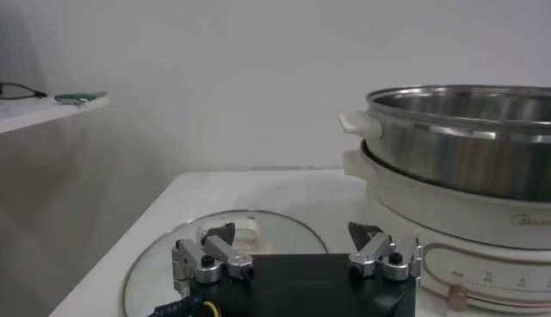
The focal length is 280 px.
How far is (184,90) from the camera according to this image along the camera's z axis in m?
0.675

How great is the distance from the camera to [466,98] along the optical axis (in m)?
0.467

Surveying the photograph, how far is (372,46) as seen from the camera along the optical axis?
62.0 centimetres

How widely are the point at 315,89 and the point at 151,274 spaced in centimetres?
49.7

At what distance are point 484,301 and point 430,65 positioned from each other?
50.2 cm

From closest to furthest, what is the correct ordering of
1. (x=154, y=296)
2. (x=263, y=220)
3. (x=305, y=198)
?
(x=154, y=296), (x=263, y=220), (x=305, y=198)

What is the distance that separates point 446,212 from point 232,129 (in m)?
0.520

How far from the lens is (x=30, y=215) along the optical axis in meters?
0.826

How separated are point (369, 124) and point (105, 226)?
827 millimetres

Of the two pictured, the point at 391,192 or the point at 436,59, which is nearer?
the point at 391,192

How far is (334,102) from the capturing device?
0.668m

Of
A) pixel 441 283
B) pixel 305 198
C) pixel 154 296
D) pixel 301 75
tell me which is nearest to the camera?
pixel 441 283

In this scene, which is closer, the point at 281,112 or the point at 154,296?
the point at 154,296

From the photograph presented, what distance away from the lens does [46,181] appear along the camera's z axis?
786 mm

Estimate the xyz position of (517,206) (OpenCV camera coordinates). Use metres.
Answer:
(0.219, 0.041, 0.255)

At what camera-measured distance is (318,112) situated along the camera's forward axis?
0.679 meters

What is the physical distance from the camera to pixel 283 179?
675 millimetres

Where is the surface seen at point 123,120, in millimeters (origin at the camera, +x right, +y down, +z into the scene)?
(-391, -104, 711)

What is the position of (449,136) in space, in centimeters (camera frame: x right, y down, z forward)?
(16.3, -2.3, 26.7)

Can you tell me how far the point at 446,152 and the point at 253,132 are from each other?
1.613ft

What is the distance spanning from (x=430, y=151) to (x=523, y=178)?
7.6 centimetres

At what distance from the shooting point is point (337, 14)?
60.0 cm
